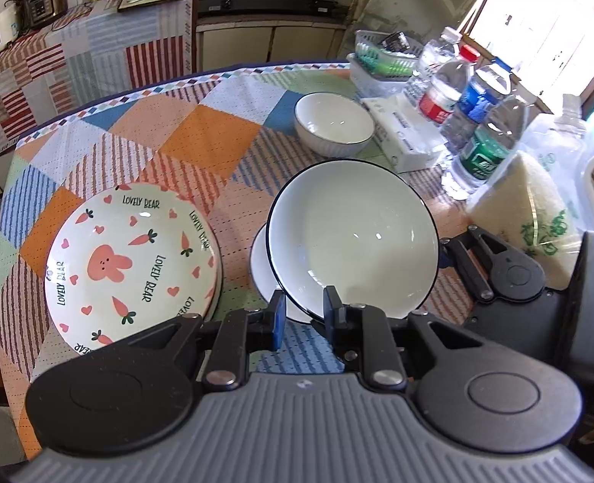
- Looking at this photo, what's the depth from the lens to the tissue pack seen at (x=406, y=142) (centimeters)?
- 38.6 cm.
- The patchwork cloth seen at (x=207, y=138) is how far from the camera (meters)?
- 0.390 m.
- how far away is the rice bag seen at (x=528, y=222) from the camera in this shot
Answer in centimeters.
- 27.6 cm.
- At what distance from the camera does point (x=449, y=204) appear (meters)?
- 0.411 m.
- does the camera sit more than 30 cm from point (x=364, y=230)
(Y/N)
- N.
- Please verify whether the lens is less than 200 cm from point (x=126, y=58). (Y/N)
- Y.
